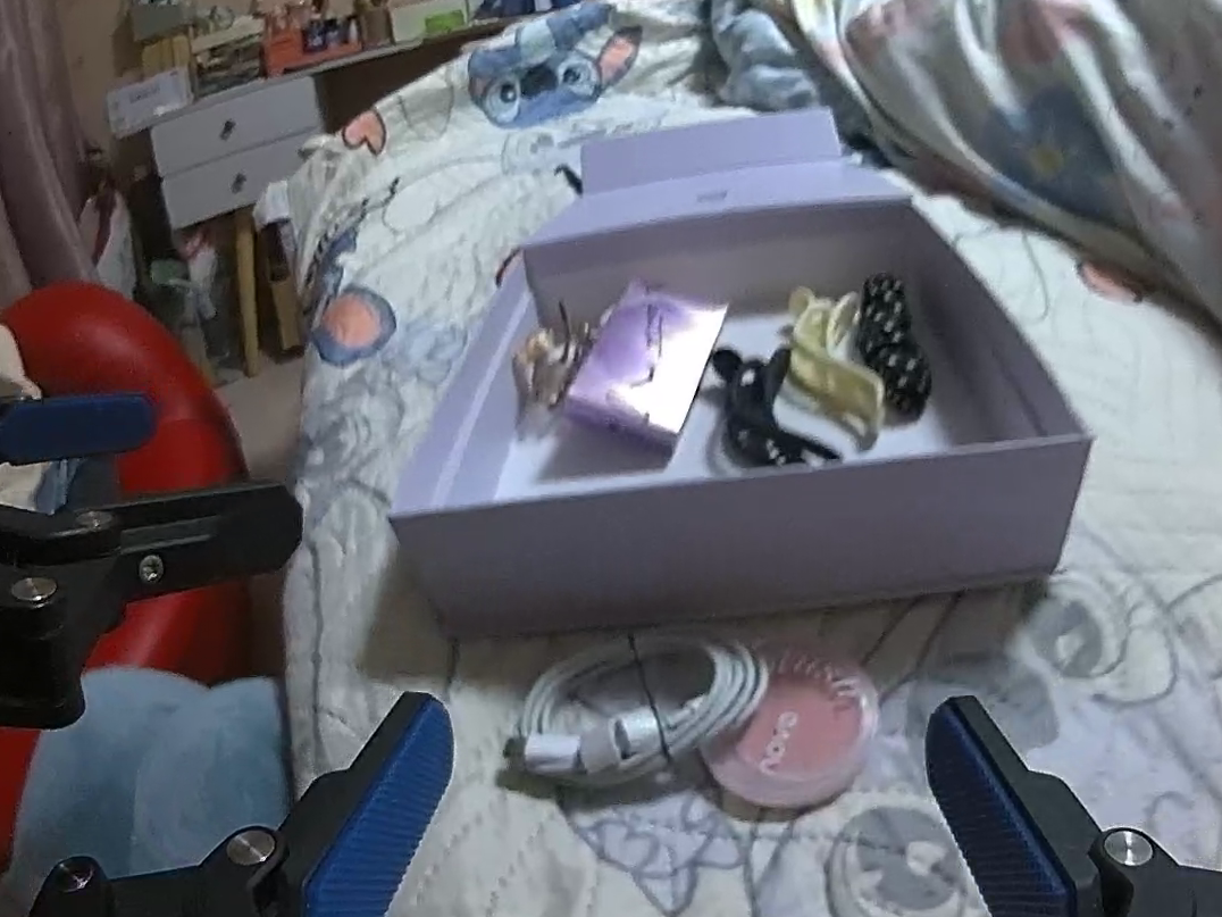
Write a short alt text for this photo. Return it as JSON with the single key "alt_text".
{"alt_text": "An open lilac box holding hair accessories and a shiny purple packet on a patterned bed, with a coiled white cable and a round pink case in front, seen between gripper jaws."}

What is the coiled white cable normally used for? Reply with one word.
Charging

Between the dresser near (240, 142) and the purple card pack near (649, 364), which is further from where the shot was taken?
The dresser

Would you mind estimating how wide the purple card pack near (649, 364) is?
About 5.3 centimetres

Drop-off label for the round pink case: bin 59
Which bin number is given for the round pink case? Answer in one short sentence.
The round pink case goes in bin 59.

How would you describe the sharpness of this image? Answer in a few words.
Soft and slightly blurry

